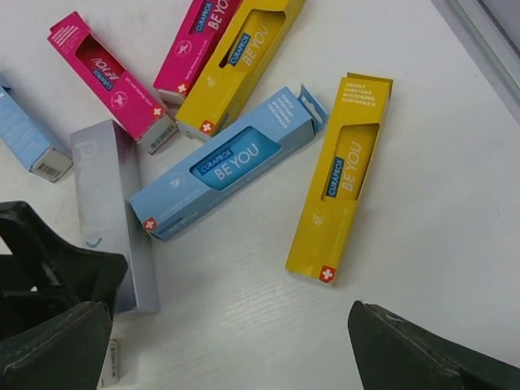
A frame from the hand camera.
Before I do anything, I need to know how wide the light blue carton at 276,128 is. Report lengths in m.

0.046 meters

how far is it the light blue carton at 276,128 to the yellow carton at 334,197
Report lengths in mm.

71 millimeters

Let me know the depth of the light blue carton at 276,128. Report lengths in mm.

329 millimeters

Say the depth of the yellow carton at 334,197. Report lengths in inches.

12.2 inches

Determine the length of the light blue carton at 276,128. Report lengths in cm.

17.1 centimeters

